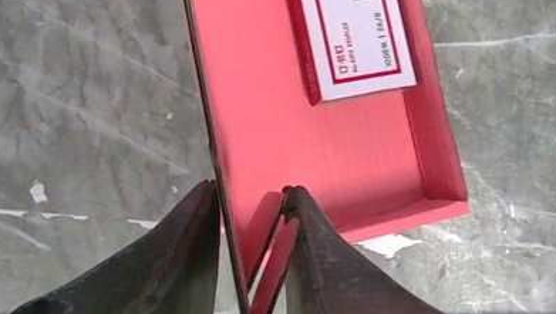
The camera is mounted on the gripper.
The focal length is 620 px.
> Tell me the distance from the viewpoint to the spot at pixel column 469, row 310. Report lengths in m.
0.252 m
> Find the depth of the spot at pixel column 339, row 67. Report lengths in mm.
223 mm
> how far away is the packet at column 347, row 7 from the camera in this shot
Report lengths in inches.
8.8 in
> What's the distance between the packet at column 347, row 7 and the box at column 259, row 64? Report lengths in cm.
3.9 cm
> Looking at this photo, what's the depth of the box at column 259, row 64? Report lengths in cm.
22.9 cm
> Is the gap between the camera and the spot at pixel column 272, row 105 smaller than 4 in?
No
